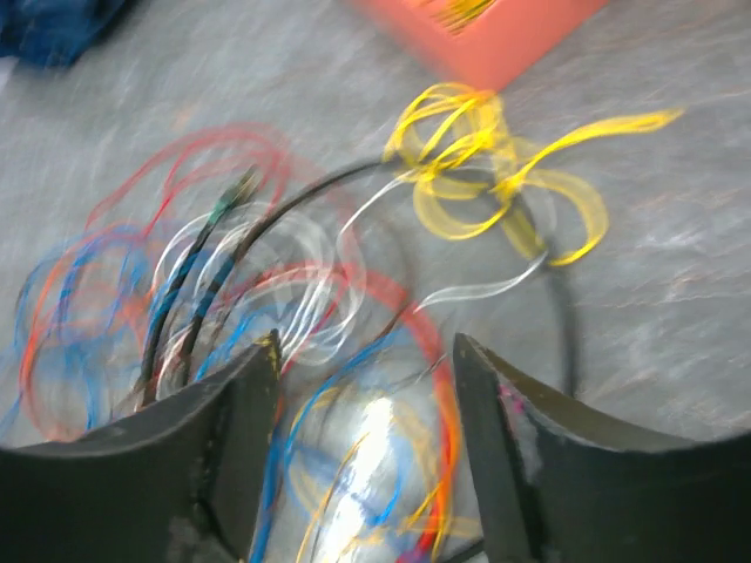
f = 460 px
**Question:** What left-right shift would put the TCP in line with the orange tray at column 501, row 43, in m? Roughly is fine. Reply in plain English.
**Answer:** Laterally, the orange tray at column 501, row 43 lies away from the gripper tips by 0.08 m right.

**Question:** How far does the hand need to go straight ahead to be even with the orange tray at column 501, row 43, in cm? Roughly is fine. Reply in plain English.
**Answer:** Along the gripper's pointing direction, the orange tray at column 501, row 43 lies ahead of the fingertips by 20 cm.

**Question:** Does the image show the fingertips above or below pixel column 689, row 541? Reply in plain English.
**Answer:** In the image, the fingertips are above pixel column 689, row 541.

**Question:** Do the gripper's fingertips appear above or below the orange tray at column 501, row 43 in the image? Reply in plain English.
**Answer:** The gripper's fingertips appear below the orange tray at column 501, row 43 in the image.

